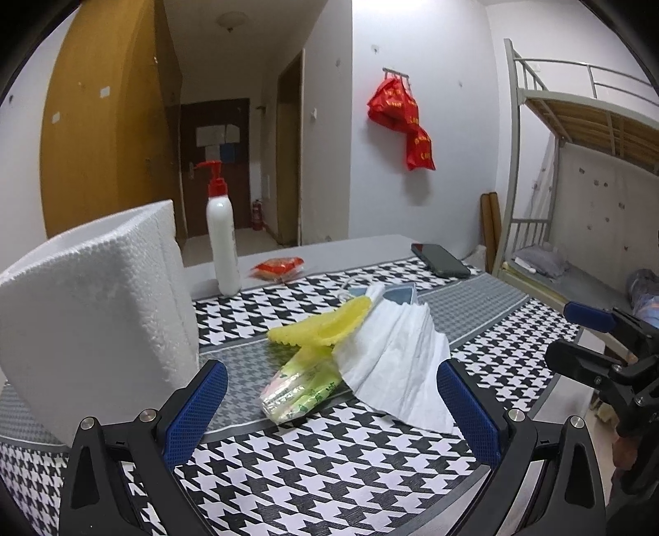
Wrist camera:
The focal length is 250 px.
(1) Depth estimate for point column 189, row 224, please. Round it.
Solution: ~328 centimeters
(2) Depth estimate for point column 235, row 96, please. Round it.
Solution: ~272 centimeters
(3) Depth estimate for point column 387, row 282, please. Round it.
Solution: ~41 centimeters
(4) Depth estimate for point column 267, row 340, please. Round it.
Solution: ~28 centimeters
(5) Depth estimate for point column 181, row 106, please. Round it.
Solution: ~244 centimeters
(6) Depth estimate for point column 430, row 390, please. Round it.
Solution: ~20 centimeters
